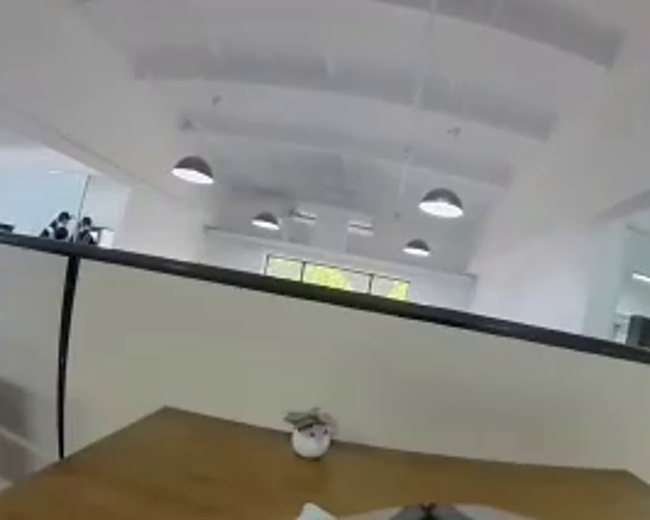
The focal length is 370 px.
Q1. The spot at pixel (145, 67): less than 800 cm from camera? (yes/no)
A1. yes

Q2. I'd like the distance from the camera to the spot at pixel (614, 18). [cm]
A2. 231.1 cm

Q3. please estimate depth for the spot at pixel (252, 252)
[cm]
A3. 595.2 cm

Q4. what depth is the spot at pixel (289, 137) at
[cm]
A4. 526.6 cm

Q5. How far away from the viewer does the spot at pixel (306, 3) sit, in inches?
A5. 130.8 in

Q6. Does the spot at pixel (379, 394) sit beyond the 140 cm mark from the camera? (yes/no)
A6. no

